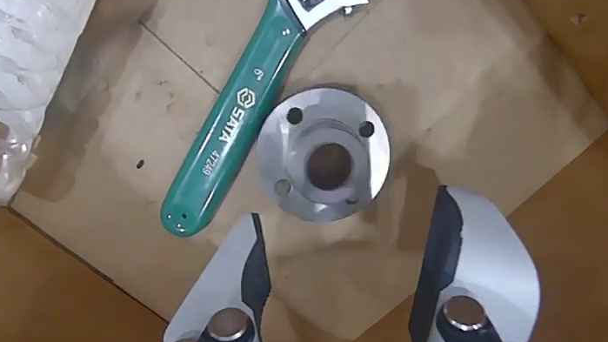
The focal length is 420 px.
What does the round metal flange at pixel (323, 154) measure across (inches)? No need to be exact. 2in
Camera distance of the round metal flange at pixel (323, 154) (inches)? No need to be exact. 7in
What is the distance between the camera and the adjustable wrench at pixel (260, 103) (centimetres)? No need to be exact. 16cm
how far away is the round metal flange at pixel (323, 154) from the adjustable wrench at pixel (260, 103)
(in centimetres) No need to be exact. 3cm
